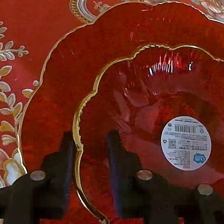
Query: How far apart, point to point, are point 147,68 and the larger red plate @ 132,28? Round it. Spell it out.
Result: Three centimetres
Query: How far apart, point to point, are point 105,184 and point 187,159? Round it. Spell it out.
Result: Seven centimetres
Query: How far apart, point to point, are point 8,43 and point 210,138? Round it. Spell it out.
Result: Nineteen centimetres
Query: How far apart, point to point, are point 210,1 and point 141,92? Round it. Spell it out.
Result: Eighteen centimetres
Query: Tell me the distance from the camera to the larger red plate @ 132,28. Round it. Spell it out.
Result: Thirteen centimetres
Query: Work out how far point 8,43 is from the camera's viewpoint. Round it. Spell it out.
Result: Fifteen centimetres
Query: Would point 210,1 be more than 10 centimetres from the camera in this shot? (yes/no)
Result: Yes
